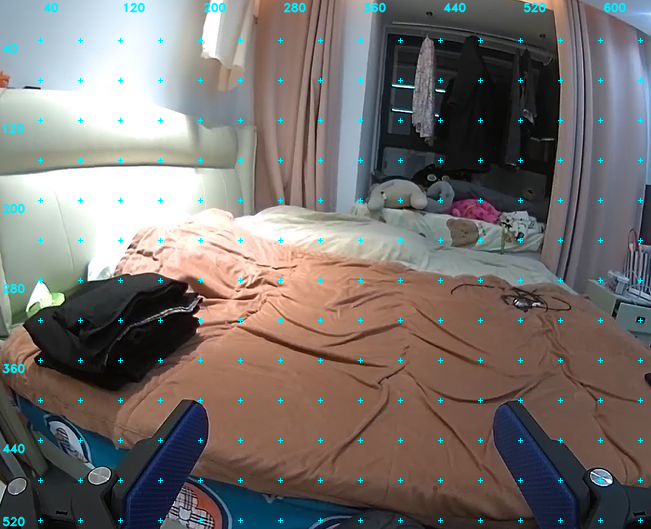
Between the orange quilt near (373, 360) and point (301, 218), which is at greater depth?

Point (301, 218).

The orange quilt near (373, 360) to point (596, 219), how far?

1.81 m.

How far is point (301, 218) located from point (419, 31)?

1.91 m.

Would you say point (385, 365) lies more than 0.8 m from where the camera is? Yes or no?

No.

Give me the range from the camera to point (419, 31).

2.22 m.

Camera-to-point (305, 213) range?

1.81 m.

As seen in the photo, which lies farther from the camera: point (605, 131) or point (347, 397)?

Point (605, 131).

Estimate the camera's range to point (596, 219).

1.55 m.

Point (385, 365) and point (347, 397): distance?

0.13 m.

